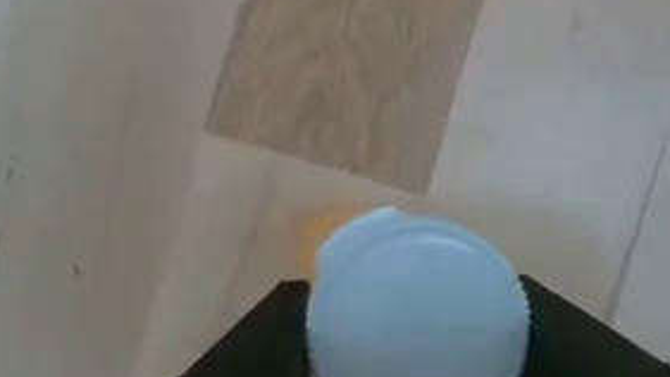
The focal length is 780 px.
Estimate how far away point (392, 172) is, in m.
0.16
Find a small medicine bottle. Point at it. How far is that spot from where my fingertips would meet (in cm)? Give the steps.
Where the fingertips would meet: at (375, 305), depth ≈ 10.9 cm
Small medicine bottle: at (418, 328), depth ≈ 8.8 cm
Ahead = object depth − fingertip depth = 8.8 − 10.9 = -2.1 cm
Right of the fingertips ≈ 0.3 cm
Down from the fingertips ≈ -0.1 cm
Total distance = √(ahead² + right² + down²) = √((-2.1)² + 0.3² + (-0.1)²) = 2.1 cm
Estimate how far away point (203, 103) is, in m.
0.16
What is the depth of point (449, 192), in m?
0.16
